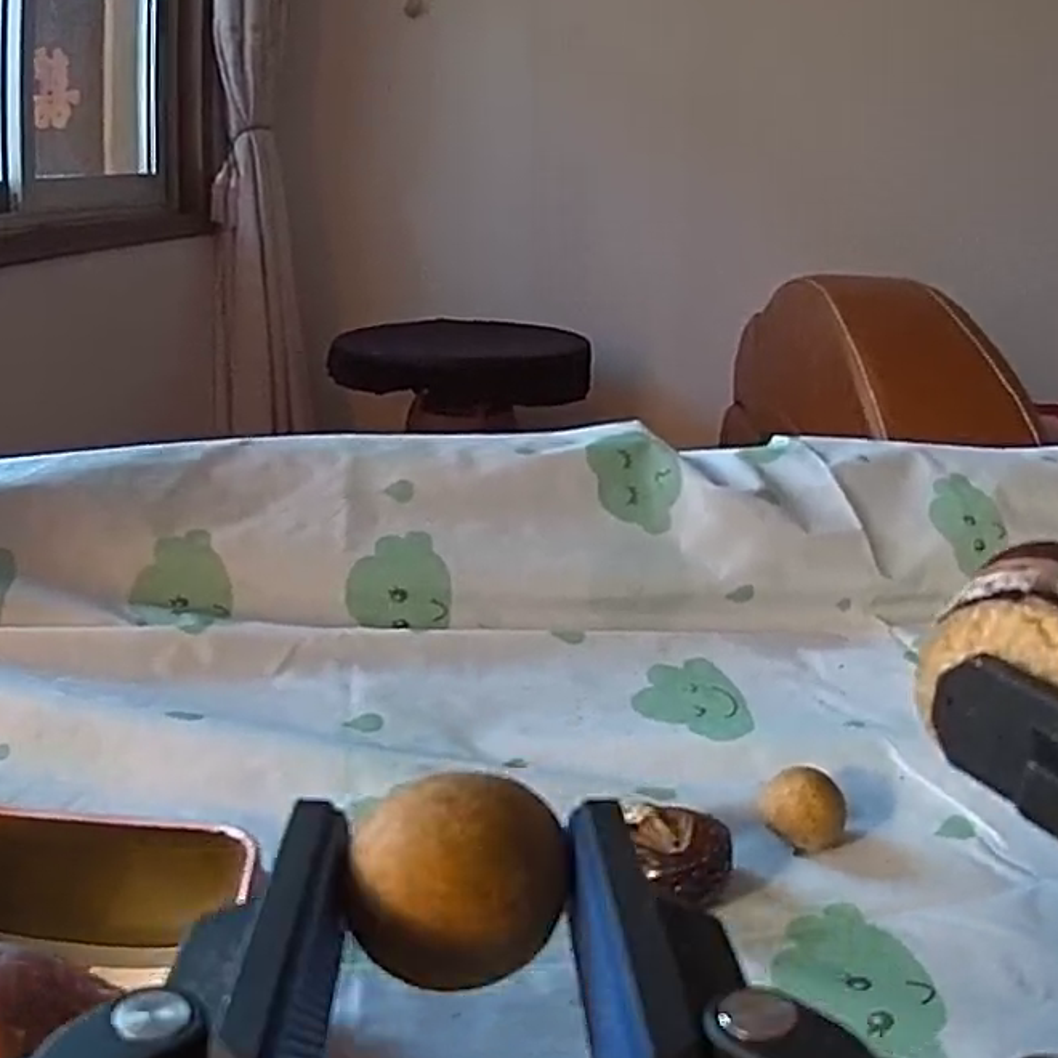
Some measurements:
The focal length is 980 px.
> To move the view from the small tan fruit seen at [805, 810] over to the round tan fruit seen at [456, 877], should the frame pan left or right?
left
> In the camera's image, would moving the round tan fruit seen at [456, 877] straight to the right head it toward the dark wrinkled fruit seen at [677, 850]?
yes
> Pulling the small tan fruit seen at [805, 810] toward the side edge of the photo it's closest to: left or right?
right
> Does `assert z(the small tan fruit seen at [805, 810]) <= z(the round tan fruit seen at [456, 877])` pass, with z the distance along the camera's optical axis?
no
